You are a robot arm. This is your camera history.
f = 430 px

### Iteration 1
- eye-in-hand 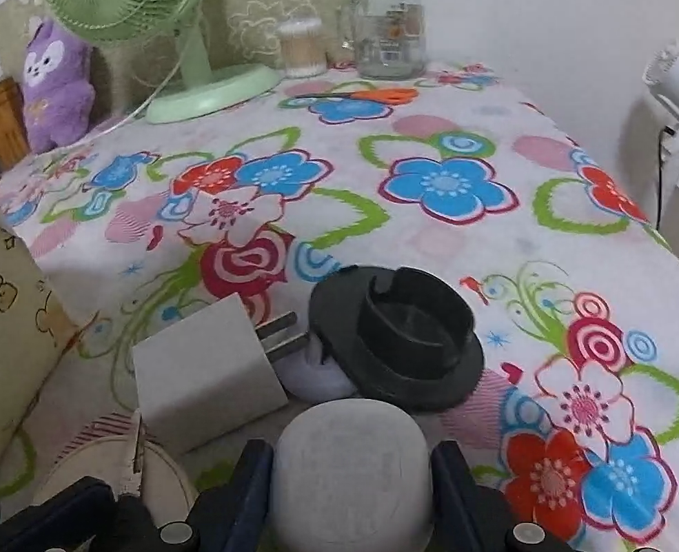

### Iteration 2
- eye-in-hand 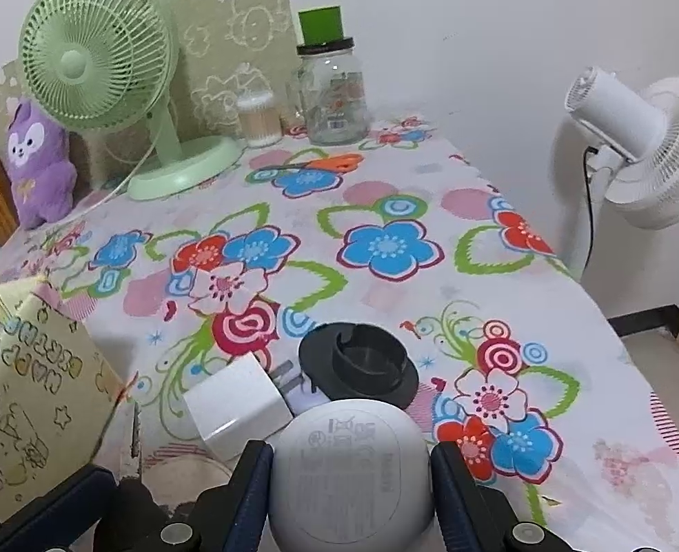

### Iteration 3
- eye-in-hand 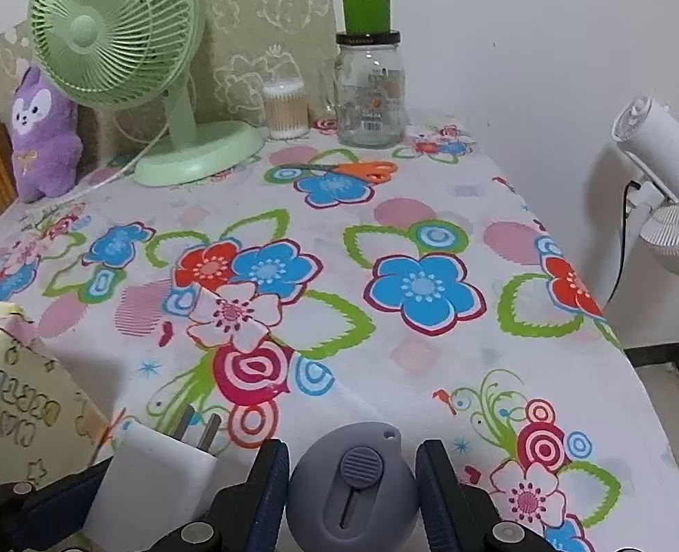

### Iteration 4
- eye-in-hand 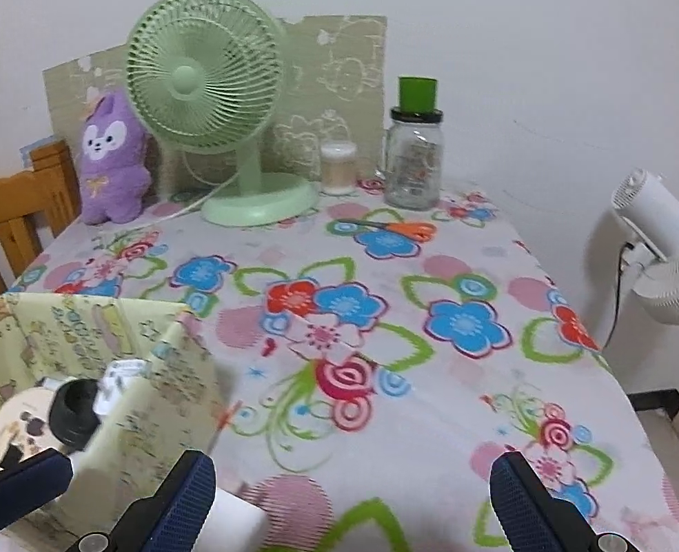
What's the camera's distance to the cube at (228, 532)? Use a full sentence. The estimated depth of the cube at (228, 532) from the camera is 191 millimeters.
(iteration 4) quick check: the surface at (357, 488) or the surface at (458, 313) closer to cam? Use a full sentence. Of the surface at (357, 488) and the surface at (458, 313), nearest the camera position is the surface at (357, 488).
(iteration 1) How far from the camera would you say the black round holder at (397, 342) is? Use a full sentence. The distance from the camera to the black round holder at (397, 342) comes out to 128 millimeters.
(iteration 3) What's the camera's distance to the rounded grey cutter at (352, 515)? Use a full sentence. Judging by eye, the rounded grey cutter at (352, 515) is 101 millimeters from the camera.
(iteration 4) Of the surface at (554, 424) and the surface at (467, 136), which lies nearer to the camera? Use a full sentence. Depth-wise, of the surface at (554, 424) and the surface at (467, 136), the nearer is the surface at (554, 424).
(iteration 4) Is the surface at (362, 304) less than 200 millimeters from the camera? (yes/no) no
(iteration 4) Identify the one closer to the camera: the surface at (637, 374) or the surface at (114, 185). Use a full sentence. The nearer to the camera, of the surface at (637, 374) and the surface at (114, 185), is the surface at (114, 185).
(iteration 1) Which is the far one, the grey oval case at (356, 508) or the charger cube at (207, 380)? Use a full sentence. Between the charger cube at (207, 380) and the grey oval case at (356, 508), the one that lies farther from the camera is the charger cube.
